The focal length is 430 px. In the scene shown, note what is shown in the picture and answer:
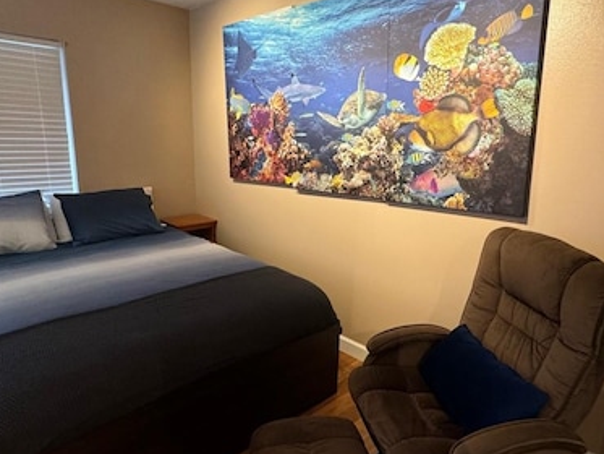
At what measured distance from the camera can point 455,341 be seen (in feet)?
5.55

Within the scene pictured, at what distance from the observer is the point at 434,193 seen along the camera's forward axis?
2.17m

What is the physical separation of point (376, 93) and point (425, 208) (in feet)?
2.27

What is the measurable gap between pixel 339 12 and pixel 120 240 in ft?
6.69

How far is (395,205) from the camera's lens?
238 cm

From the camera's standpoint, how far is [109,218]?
3.05 meters

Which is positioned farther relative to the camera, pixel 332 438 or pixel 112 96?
pixel 112 96

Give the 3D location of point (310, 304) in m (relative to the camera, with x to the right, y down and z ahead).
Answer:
(0.05, 0.38, 2.14)

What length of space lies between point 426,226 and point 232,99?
6.08 ft

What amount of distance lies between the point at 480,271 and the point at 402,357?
0.50 m

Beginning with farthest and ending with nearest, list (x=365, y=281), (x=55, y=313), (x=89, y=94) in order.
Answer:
(x=89, y=94) > (x=365, y=281) > (x=55, y=313)

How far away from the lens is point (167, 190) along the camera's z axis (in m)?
3.81

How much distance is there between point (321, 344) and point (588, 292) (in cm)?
125

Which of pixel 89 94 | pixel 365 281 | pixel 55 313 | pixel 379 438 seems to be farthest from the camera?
pixel 89 94

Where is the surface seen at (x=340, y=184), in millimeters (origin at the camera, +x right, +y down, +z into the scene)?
(250, -265, 2633)

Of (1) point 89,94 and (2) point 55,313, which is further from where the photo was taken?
(1) point 89,94

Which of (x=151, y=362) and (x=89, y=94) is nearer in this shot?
(x=151, y=362)

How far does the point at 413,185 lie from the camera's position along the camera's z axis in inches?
88.7

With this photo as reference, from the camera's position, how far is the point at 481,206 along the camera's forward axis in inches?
79.2

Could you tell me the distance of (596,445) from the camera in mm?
1801

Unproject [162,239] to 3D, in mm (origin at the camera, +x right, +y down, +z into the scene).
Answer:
(-951, 85, 3018)

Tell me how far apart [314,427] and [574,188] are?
4.68 ft

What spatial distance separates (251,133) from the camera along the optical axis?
10.4 ft
